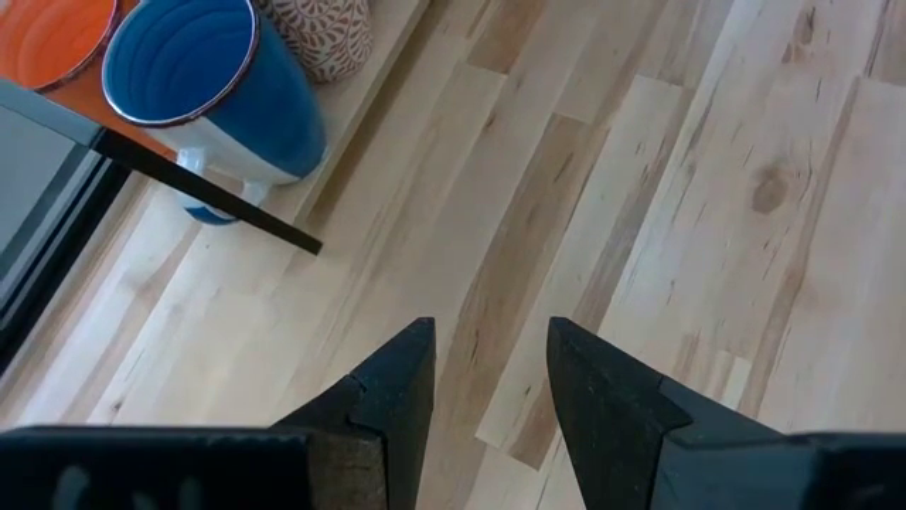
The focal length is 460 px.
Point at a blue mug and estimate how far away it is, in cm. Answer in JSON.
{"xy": [205, 84], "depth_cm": 26.2}
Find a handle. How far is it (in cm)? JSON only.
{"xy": [196, 155], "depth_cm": 23.3}
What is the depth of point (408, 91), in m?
0.368
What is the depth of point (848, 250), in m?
0.276
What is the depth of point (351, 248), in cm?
34.0
